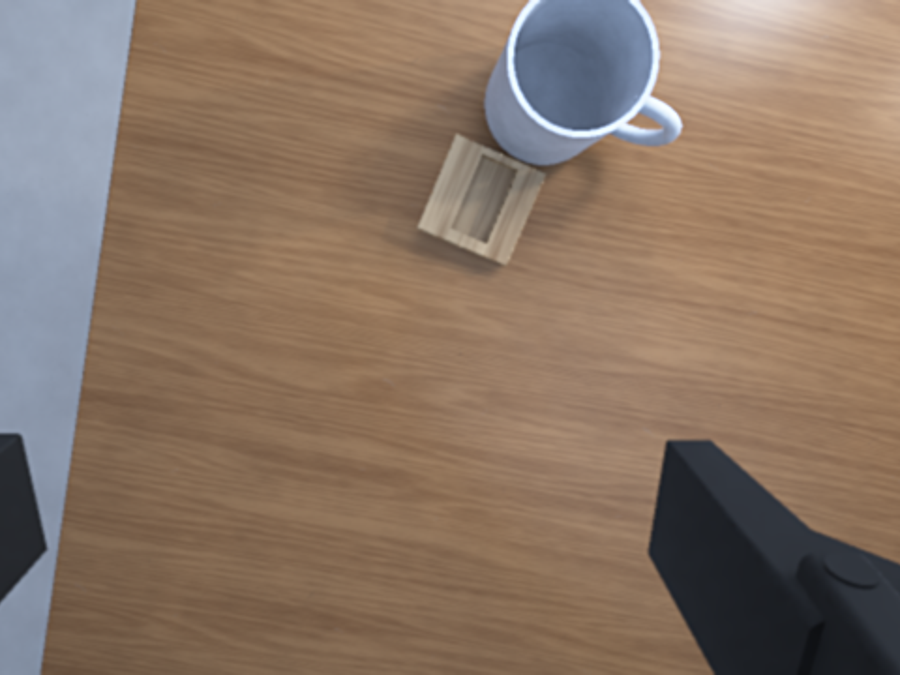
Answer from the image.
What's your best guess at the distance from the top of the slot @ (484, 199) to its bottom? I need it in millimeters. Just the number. 9
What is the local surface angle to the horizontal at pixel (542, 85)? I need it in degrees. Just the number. 0
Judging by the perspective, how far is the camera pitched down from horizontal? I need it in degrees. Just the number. 82
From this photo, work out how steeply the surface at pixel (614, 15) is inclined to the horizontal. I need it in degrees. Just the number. 90
